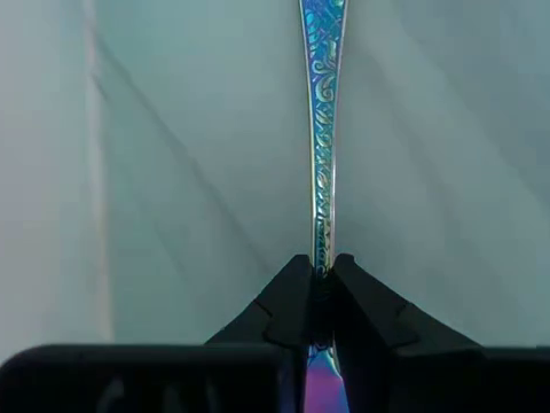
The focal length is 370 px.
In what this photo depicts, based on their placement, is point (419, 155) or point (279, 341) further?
point (419, 155)

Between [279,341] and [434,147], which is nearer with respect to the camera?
[279,341]

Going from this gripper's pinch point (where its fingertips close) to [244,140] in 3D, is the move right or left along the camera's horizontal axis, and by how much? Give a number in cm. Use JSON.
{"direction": "left", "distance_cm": 2.1}

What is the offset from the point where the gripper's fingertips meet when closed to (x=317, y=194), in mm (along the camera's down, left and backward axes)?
(-22, 0, -1)

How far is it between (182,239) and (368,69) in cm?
7.6

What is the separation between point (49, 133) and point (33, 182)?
0.02 m

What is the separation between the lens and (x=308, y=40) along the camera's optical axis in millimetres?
110

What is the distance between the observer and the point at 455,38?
108 millimetres

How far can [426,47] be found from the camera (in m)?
0.11

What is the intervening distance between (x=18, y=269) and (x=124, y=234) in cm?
3.6

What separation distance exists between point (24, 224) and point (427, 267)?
125 millimetres

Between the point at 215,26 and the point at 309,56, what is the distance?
0.03 m

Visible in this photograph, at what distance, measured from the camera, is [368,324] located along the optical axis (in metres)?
0.07

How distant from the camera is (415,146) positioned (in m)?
0.11

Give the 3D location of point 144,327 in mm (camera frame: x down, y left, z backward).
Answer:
(37, 40, -113)

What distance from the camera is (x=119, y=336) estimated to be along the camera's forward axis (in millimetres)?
114

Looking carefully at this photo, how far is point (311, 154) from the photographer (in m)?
0.11

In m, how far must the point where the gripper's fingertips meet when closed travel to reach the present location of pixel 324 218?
0.02

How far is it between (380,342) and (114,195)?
0.09 meters

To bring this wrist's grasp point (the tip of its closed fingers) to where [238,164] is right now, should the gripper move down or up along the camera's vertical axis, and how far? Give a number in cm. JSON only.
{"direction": "up", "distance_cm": 3.1}

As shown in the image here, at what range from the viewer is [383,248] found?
0.11 m

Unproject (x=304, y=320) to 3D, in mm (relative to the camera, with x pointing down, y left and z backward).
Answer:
(21, -5, -68)

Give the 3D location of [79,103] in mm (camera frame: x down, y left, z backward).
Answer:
(-32, 61, -117)

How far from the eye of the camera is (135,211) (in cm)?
11.5

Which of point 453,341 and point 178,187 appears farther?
point 178,187
